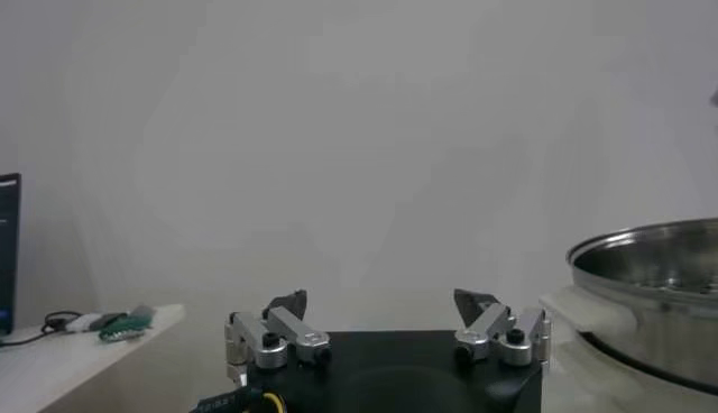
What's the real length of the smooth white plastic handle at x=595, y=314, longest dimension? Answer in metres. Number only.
0.083
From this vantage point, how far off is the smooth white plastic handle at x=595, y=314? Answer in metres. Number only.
0.317
